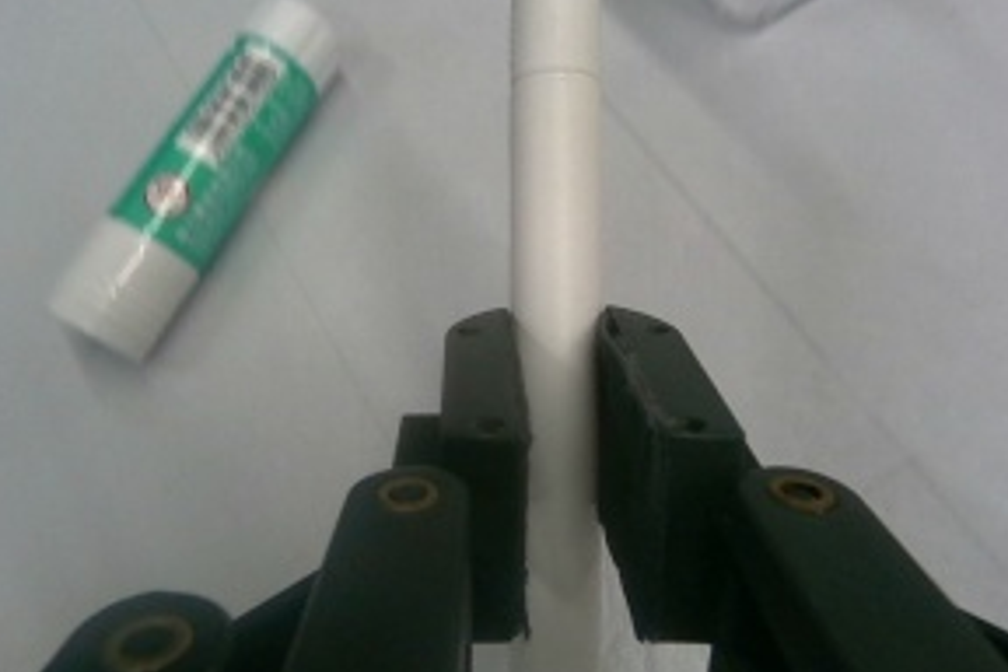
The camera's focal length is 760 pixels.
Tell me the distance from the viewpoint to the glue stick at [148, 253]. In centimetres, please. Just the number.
17.1

